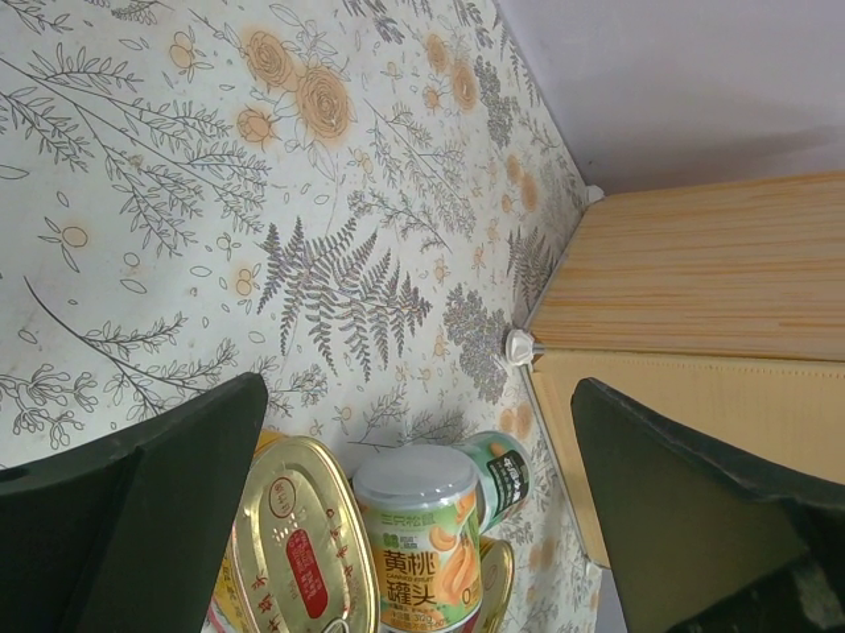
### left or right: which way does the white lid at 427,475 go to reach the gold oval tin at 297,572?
left

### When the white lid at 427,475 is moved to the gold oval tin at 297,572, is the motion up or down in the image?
down

